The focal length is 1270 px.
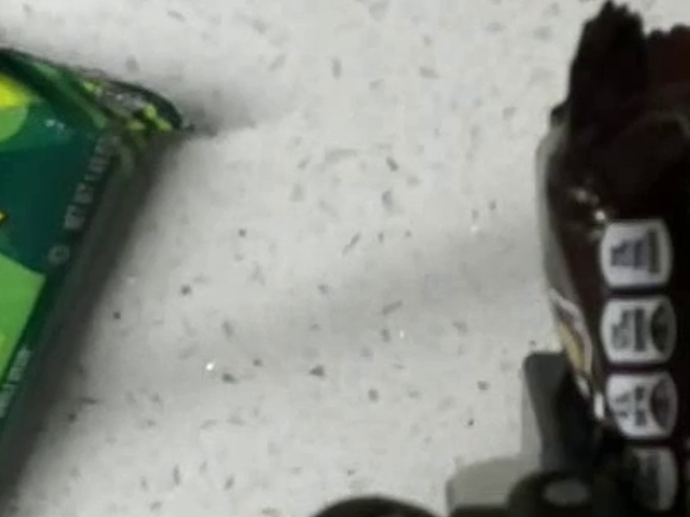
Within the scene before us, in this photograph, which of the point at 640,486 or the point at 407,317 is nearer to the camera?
the point at 640,486

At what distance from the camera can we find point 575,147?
0.14m

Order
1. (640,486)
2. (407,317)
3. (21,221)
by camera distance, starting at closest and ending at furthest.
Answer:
(640,486), (21,221), (407,317)

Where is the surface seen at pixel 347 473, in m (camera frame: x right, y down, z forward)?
(0.001, 0.043, 0.248)

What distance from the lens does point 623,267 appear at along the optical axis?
0.454 feet

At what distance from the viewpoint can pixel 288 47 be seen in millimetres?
225

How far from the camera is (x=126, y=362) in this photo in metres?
0.24

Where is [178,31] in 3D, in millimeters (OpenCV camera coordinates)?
(-29, -40, 226)

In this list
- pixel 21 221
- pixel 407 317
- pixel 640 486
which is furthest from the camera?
pixel 407 317

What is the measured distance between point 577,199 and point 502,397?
0.348 feet

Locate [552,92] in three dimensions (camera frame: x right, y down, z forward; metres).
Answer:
(0.037, -0.029, 0.223)

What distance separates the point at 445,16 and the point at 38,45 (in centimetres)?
7.2

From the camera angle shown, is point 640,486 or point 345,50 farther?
point 345,50

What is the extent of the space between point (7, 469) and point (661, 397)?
6.11 inches

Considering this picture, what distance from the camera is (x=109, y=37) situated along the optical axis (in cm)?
22.7

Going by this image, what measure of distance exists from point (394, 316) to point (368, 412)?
21mm

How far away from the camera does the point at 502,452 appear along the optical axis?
24.4cm

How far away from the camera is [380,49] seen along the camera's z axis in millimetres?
223

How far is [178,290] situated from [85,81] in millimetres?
43

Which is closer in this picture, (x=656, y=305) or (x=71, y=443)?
(x=656, y=305)

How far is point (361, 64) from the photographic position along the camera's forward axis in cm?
22.5

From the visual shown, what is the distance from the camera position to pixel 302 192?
0.762 ft

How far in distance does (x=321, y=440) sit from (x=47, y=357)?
2.17 inches
